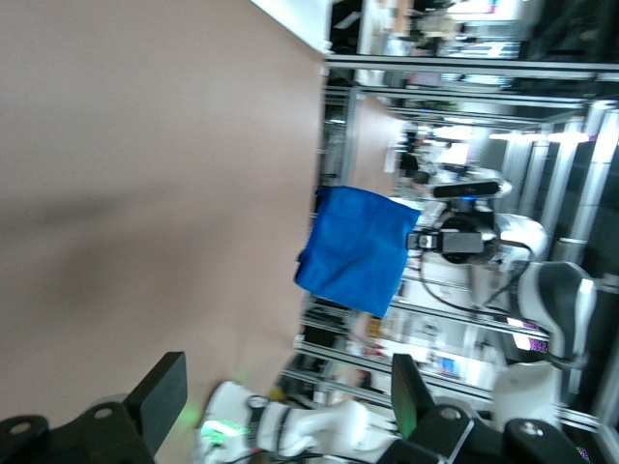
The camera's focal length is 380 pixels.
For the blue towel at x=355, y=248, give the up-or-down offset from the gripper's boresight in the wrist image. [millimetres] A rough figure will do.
11 up
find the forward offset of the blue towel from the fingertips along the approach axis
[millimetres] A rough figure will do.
375
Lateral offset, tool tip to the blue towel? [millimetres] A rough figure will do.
71 right
